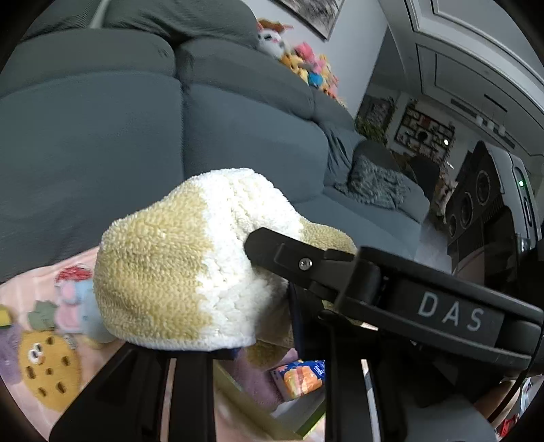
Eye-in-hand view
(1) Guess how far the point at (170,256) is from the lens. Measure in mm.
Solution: about 64 millimeters
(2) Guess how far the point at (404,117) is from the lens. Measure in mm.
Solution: about 3344 millimeters
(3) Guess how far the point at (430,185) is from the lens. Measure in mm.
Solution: about 2204 millimeters
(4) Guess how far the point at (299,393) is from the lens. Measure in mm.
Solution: about 190 millimeters
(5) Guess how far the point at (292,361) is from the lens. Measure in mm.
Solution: about 234 millimeters
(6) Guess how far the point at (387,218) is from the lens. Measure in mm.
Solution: about 981 millimeters
